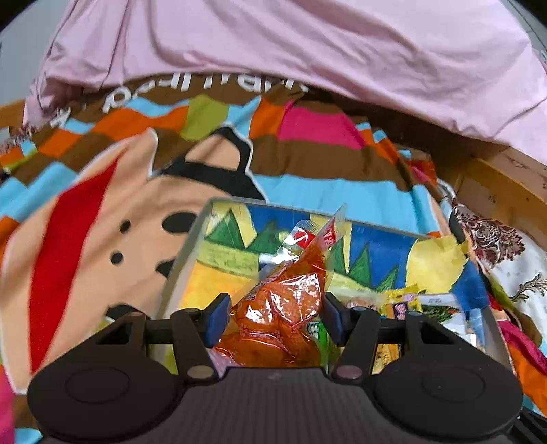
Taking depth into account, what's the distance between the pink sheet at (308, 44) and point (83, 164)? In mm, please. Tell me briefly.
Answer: 438 millimetres
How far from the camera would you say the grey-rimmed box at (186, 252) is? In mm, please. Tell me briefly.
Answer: Depth: 233 millimetres.
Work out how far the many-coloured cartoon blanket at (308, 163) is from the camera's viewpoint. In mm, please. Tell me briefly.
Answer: Close to 348 millimetres.
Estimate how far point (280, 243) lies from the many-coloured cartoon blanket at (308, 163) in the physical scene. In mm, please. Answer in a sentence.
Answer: They're about 132 millimetres apart.
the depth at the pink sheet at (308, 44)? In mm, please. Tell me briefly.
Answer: Estimated at 384 millimetres.
